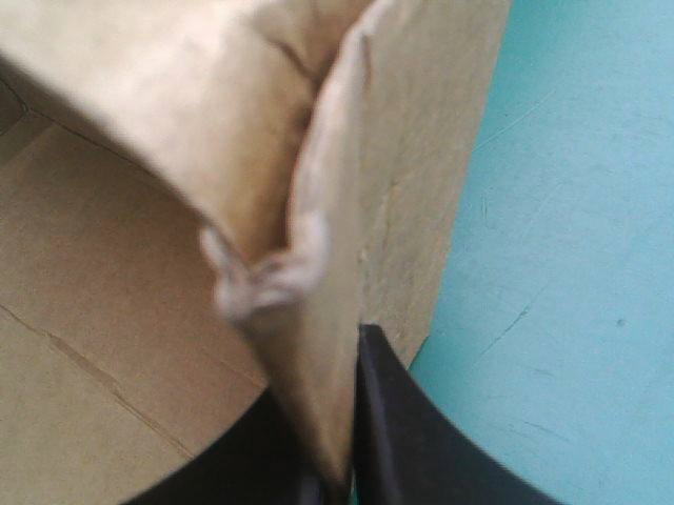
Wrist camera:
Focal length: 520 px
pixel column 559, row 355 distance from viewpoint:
20.7 cm
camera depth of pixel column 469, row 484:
6.3 cm
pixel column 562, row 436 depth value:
19.5 cm
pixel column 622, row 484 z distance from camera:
18.5 cm
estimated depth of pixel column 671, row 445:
18.6 cm
